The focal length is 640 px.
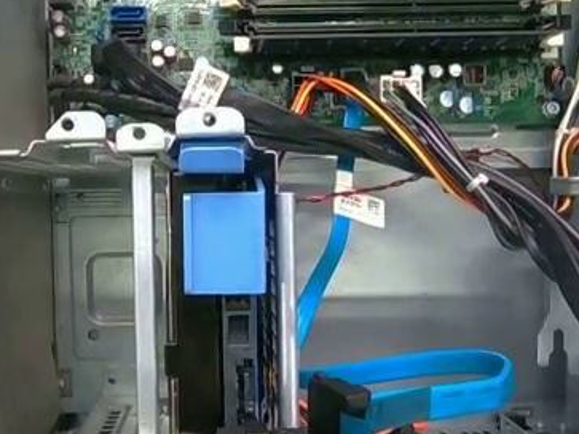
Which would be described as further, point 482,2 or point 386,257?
point 386,257

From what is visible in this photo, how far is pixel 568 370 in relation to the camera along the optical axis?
28.0 cm

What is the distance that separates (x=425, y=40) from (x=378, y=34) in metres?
0.021

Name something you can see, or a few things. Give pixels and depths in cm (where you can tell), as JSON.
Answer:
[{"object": "grey sheet-metal drive cage", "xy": [86, 284], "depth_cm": 30.7}, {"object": "disk", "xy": [224, 240], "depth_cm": 16.1}, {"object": "flat blue data cable", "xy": [447, 398]}]

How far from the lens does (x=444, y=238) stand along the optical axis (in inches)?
13.08

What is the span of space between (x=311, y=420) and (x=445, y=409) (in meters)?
0.038

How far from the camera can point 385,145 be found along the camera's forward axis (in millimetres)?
258

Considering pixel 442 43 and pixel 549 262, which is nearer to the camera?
pixel 549 262

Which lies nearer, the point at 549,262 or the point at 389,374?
the point at 389,374

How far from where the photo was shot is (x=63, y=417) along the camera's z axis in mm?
303

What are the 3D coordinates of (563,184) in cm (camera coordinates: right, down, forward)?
(12.1, -1.5, 29.5)

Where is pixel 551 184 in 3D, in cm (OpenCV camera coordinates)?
(12.0, -1.5, 30.5)

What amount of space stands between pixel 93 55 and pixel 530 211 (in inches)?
7.35

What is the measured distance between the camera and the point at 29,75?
0.823 ft

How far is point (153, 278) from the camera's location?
6.39 inches

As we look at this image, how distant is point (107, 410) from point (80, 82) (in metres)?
0.154

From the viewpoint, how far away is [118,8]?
28.6 cm

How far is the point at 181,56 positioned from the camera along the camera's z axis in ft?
0.971
